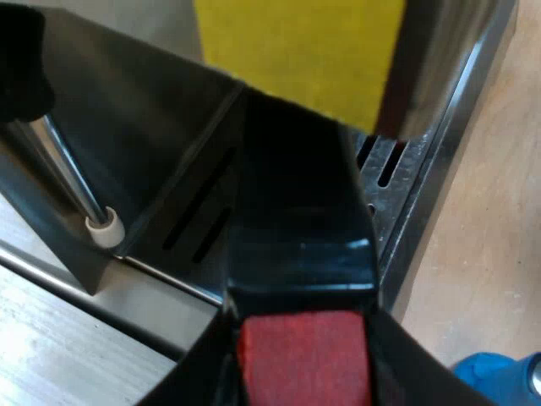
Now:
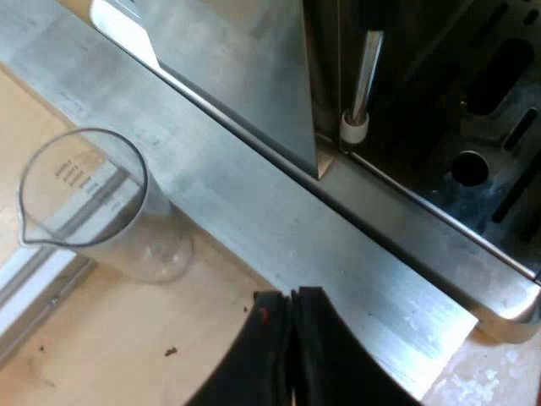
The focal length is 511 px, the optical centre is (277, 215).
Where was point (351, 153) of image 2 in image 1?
[126, 258]
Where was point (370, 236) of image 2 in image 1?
[160, 348]
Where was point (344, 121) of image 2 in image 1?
[89, 225]
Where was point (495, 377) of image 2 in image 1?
out of view
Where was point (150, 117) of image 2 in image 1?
out of view
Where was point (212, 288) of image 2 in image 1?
out of view
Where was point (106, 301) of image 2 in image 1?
out of view
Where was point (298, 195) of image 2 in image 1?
[71, 319]
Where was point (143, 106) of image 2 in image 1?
out of view
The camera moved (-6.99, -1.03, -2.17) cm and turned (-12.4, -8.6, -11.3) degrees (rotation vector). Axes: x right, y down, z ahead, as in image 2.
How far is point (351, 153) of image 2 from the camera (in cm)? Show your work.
Same point in image 1: (126, 258)
Lens distortion: small
Without the rotation = (126, 258) rotated by (12.4, 8.6, 11.3) degrees = (211, 125)
Parallax in x = 211 - 351 = -140 px
Pixels from centre = 211 - 277 = -66 px
Depth = (focal length * move right - pixels from centre * move ahead) / parallax = (511 * (-6.99) - (-66) * (-2.17)) / (-140) = (-3571.89 - 143.22) / (-140) = -3715.11 / (-140) = 26.5 cm
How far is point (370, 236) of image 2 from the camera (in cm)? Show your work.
Same point in image 1: (160, 348)
Lens distortion: small
Without the rotation = (160, 348) rotated by (12.4, 8.6, 11.3) degrees = (229, 217)
Parallax in x = 229 - 370 = -141 px
Pixels from centre = 229 - 277 = -48 px
Depth = (focal length * move right - pixels from centre * move ahead) / parallax = (511 * (-6.99) - (-48) * (-2.17)) / (-141) = (-3571.89 - 104.16) / (-141) = -3676.05 / (-141) = 26.1 cm
